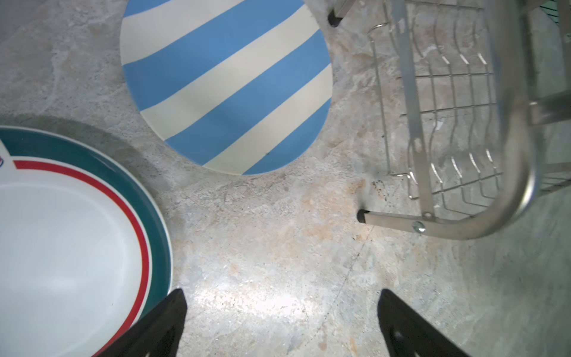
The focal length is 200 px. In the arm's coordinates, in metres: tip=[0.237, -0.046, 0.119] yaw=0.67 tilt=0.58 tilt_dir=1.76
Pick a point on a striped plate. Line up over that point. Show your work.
Striped plate: pixel (229, 77)
Going straight down, the gripper lands at: (247, 240)
Offset right in the picture ≈ -0.019 m
Offset up in the picture ≈ 0.153 m
Picture right, in the arm's axes = (cos(yaw), sin(yaw)) = (cos(0.67), sin(0.67)) = (0.784, 0.621)
Picture up, in the arm's axes = (-sin(yaw), cos(yaw)) = (-0.621, 0.784)
Move = offset right × picture right + offset up × picture up = -0.019 × (0.784, 0.621) + 0.153 × (-0.621, 0.784) = (-0.110, 0.108) m
Target = tip + move = (0.237, -0.046) + (-0.110, 0.108) = (0.127, 0.062) m
Length of the move = √((-0.110)² + 0.108²) = 0.154 m
Lined up already (within 0.02 m)? 0.154 ≥ 0.02, so no
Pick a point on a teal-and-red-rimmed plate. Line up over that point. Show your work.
Teal-and-red-rimmed plate: pixel (86, 257)
Going straight down, the gripper lands at: (247, 240)
Offset right in the picture ≈ -0.133 m
Offset up in the picture ≈ -0.003 m
Picture right, in the arm's axes = (cos(yaw), sin(yaw)) = (cos(0.67), sin(0.67)) = (0.784, 0.621)
Picture up, in the arm's axes = (-sin(yaw), cos(yaw)) = (-0.621, 0.784)
Move = offset right × picture right + offset up × picture up = -0.133 × (0.784, 0.621) + (-0.003) × (-0.621, 0.784) = (-0.102, -0.085) m
Target = tip + move = (0.237, -0.046) + (-0.102, -0.085) = (0.135, -0.131) m
Length of the move = √((-0.102)² + (-0.085)²) = 0.133 m
Lined up already (within 0.02 m)? 0.133 ≥ 0.02, so no
